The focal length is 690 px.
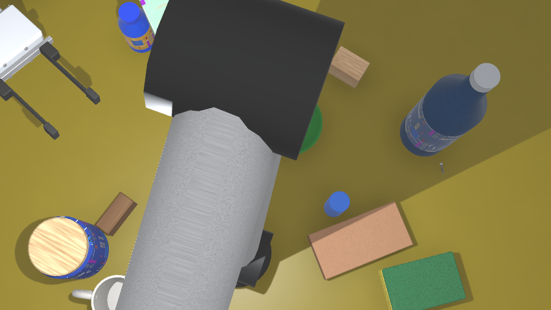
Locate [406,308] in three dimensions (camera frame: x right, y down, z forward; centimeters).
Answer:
(18.9, 22.1, 98.6)

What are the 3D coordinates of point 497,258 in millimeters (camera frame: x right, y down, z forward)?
(337, 157, 1038)

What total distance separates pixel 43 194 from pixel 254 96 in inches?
31.26

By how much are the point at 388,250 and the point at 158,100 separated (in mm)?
719

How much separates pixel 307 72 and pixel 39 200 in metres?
0.811

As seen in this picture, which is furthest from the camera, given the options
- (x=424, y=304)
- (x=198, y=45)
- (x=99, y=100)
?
(x=424, y=304)

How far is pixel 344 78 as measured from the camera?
106.7cm

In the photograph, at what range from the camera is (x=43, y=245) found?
898 mm

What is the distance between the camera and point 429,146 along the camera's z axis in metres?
0.993

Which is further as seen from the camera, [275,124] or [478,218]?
[478,218]

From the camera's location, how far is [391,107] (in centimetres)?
107.7

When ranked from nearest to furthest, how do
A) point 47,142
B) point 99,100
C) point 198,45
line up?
point 198,45
point 99,100
point 47,142

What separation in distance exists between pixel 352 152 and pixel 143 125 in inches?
12.82

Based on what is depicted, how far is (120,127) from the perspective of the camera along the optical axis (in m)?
1.061

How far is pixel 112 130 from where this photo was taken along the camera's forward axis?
106.0 centimetres

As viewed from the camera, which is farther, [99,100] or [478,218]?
[478,218]

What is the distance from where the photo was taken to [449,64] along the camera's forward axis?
1092 millimetres

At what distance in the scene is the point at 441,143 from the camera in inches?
37.78

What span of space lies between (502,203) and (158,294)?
81.7cm

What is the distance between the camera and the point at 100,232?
3.283 ft

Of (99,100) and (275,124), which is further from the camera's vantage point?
(99,100)

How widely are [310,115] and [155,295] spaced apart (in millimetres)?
120

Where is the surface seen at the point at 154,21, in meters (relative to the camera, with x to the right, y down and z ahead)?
(-0.151, -0.167, 0.856)
